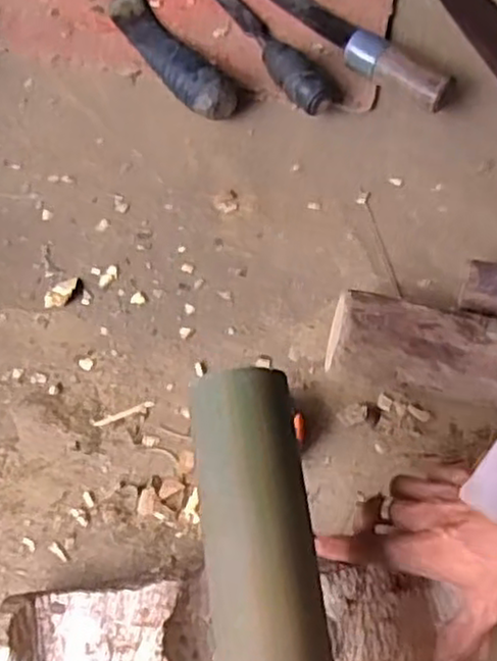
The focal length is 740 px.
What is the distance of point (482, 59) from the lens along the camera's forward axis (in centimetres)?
71.1

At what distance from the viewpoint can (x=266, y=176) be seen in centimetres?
68.1

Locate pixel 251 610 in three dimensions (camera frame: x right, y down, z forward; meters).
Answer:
(0.002, 0.144, 0.388)

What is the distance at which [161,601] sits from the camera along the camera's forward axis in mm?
480

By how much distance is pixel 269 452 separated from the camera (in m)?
0.419

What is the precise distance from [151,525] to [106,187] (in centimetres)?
30.6

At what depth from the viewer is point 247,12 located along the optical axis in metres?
0.729

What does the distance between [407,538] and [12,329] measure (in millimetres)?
354

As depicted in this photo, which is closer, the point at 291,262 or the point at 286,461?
the point at 286,461

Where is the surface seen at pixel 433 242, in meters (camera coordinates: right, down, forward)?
(0.162, -0.079, 0.650)

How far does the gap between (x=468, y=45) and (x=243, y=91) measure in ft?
0.741

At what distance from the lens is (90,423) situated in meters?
0.584

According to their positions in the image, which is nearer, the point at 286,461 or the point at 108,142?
the point at 286,461

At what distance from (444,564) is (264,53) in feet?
1.601

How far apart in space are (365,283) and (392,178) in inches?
4.39

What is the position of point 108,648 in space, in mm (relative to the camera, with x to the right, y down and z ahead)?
(-88, 198, 472)

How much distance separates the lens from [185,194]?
0.668 meters

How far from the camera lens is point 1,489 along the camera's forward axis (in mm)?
562

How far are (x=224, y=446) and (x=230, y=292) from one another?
23.8cm

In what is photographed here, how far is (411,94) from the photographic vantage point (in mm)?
679
